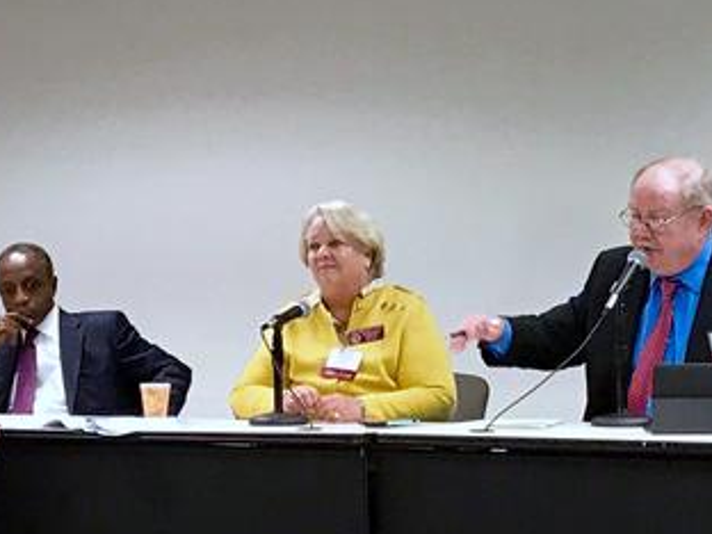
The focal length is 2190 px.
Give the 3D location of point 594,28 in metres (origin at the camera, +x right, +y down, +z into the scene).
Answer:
(0.92, -0.92, 8.54)

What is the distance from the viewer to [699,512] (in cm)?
452

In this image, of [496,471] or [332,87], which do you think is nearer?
[496,471]

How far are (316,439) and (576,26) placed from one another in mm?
4058

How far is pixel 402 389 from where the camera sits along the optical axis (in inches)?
222

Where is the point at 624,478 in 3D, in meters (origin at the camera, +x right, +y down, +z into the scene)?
(0.56, 0.44, 4.59)

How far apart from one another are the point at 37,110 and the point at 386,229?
1.80 metres

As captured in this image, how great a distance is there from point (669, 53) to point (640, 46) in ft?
0.40

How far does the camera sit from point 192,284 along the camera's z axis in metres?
9.36

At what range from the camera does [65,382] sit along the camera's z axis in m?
6.43

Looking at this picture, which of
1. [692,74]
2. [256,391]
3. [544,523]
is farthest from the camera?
[692,74]

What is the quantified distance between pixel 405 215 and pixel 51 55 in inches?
73.7

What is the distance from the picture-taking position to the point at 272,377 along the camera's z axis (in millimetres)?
5669

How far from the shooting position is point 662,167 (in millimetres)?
5361

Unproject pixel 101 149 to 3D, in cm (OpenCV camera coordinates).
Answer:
(-111, -51, 954)

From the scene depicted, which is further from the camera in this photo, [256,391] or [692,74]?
[692,74]

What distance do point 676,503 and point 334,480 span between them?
774 millimetres

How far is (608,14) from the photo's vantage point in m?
8.52

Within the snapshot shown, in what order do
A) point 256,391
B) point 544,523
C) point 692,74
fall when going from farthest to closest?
1. point 692,74
2. point 256,391
3. point 544,523

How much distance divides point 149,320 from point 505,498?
492 centimetres

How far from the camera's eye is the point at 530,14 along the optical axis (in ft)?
28.4

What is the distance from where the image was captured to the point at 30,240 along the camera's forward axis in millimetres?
9666

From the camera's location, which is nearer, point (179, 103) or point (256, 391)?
point (256, 391)
